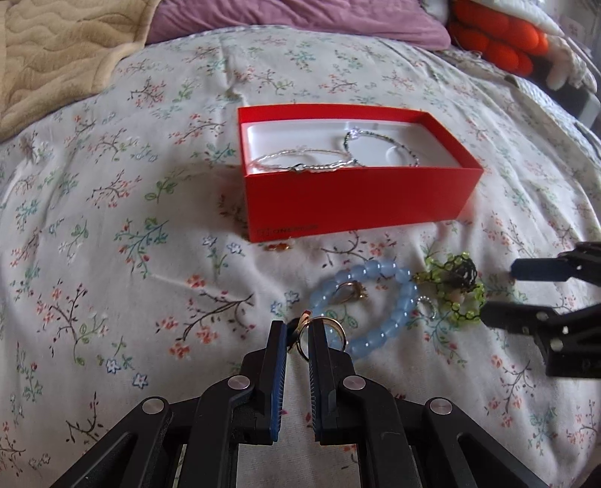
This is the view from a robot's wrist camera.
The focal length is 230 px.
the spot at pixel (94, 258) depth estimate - 16.5 cm
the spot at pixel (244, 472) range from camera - 10.2 cm
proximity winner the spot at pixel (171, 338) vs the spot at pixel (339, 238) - The spot at pixel (171, 338)
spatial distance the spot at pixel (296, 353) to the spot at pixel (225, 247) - 8.0 cm
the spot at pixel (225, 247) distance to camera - 17.5 cm
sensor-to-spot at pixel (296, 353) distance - 14.7 cm
